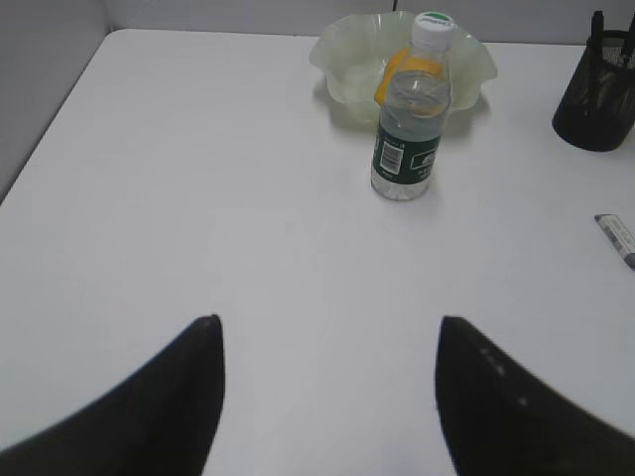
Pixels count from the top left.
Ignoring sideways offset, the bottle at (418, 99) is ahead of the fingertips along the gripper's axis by 0.312 m.
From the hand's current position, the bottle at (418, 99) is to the right.
